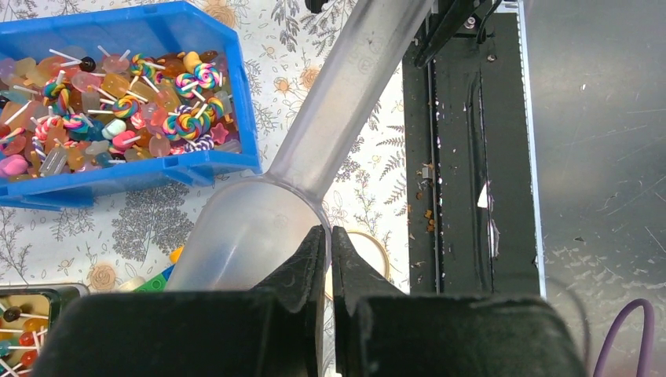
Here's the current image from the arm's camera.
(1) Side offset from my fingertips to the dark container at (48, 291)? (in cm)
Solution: Lining my fingers up with the dark container at (48, 291) takes a sideways move of 27.6 cm to the left.
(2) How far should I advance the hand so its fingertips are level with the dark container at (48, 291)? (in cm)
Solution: For the fingertips to be even with the dark container at (48, 291), the arm must advance 5.2 cm.
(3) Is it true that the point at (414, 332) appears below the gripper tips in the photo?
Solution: Yes.
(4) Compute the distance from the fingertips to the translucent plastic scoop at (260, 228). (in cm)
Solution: From the fingertips, the distance to the translucent plastic scoop at (260, 228) comes to 3.0 cm.
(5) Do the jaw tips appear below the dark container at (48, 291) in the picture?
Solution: No.
